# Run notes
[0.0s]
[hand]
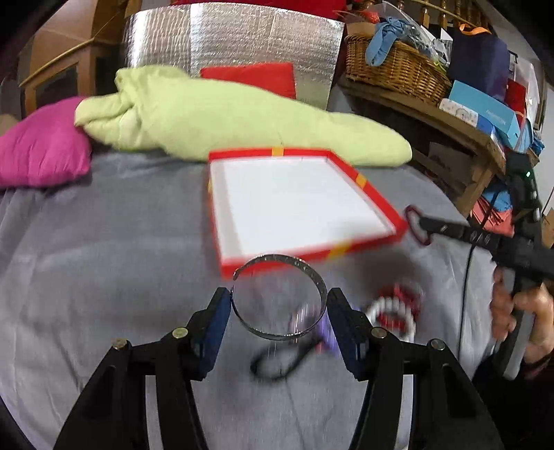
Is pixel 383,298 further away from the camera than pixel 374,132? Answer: No
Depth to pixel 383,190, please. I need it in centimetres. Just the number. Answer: 42.3
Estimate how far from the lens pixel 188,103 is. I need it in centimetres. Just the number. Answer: 32.0
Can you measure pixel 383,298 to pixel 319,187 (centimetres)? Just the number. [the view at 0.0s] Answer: 22.2
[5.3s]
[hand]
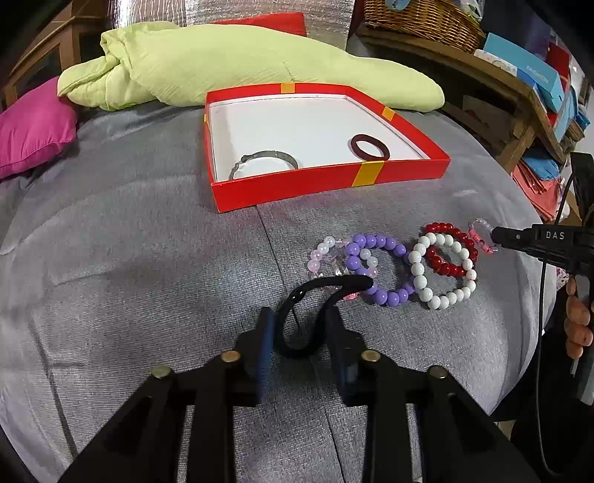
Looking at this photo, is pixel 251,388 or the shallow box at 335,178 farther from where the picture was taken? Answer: shallow box at 335,178
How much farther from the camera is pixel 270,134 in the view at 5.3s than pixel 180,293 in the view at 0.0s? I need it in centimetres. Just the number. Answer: 4.8
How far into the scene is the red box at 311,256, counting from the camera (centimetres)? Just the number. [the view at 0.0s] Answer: 23.5
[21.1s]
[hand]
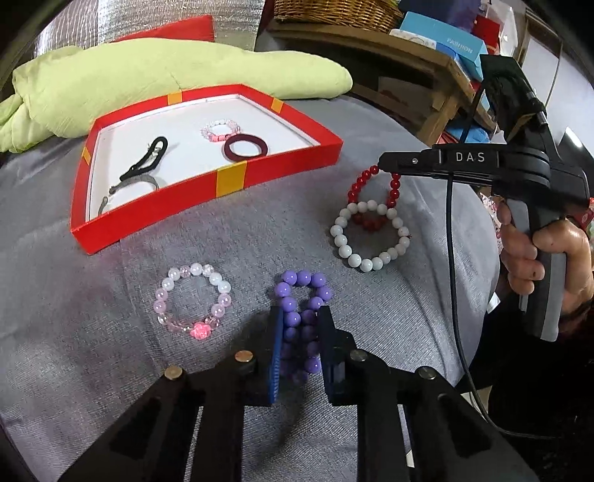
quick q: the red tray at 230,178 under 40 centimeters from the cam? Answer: Yes
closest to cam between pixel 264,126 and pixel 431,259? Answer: pixel 431,259
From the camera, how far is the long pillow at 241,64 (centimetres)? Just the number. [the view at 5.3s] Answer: 27.2
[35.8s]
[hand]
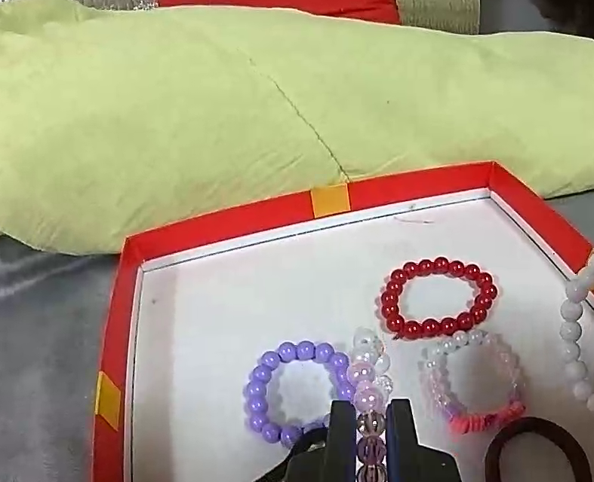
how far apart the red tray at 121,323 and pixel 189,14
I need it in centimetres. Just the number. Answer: 23.5
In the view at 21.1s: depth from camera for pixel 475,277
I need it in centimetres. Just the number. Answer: 20.6
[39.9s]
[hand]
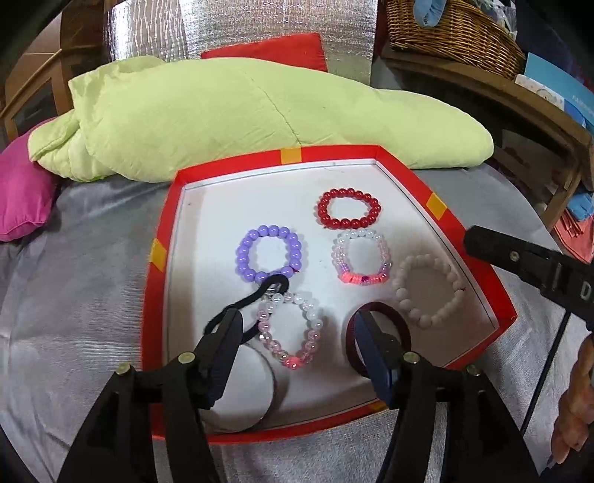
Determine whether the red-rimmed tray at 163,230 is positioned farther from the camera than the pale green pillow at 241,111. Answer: No
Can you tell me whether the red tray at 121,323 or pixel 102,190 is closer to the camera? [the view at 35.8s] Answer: red tray at 121,323
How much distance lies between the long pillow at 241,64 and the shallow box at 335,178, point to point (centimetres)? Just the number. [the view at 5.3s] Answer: 29.6
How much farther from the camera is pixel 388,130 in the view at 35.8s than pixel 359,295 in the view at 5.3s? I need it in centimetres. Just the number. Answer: 16.8
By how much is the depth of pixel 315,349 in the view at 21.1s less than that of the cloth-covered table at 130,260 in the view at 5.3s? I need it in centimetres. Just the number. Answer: 2.2
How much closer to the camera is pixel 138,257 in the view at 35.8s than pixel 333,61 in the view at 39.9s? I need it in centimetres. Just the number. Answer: 30.3
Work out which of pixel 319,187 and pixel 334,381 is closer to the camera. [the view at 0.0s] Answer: pixel 334,381
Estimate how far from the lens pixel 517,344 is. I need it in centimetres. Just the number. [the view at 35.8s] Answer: 21.0
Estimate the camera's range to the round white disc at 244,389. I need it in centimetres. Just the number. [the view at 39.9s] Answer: 12.0
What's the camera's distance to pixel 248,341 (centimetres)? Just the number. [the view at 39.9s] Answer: 14.0
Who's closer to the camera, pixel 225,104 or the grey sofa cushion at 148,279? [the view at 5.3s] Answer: grey sofa cushion at 148,279
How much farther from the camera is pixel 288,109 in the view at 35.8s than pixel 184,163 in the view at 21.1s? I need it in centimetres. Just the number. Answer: 10.6
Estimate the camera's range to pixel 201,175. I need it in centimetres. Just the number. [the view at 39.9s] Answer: 24.7
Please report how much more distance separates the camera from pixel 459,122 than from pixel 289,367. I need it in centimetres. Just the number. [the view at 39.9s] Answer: 14.4
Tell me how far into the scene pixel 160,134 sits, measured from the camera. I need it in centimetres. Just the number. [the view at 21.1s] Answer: 22.4
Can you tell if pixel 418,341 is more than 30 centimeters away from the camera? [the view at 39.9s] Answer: No
